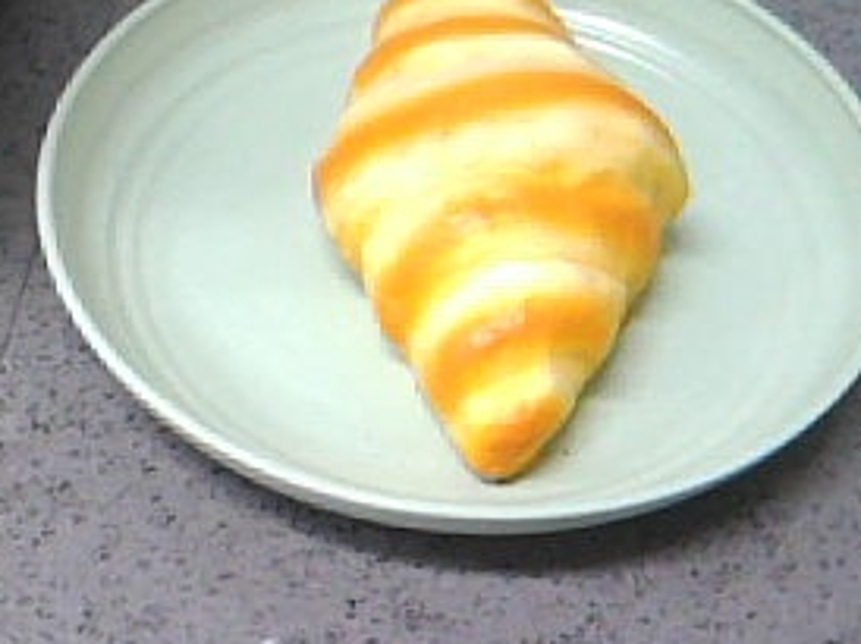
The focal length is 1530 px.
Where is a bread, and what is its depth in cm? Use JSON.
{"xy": [501, 190], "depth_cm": 32.2}
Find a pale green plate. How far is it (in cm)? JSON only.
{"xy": [199, 274], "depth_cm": 36.1}
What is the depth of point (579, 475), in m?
0.327
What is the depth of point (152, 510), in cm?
32.6
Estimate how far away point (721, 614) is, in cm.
31.3
